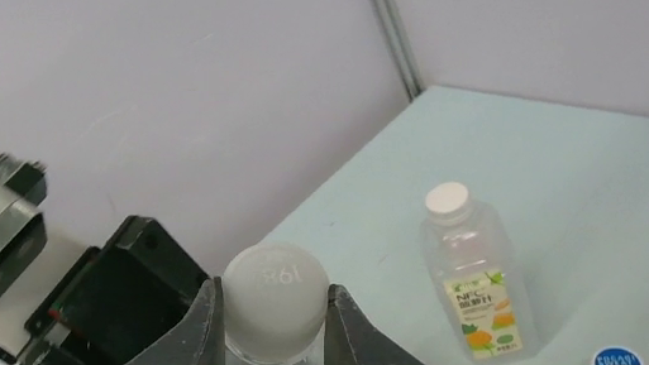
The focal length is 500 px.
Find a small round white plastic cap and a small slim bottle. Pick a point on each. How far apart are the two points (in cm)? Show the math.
Small round white plastic cap: at (275, 283), depth ≈ 13.9 cm
Small slim bottle: at (469, 257), depth ≈ 44.3 cm
Difference across the image ≈ 16.9 cm
Depth difference = 44.3 - 13.9 = 30.4 cm
Straight-line distance = sqrt(difference across the image^2 + depth difference^2) = sqrt(16.9^2 + 30.4^2) = 34.8 cm
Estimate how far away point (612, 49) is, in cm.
66.0
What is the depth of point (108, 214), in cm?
81.0
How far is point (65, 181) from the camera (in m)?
0.756
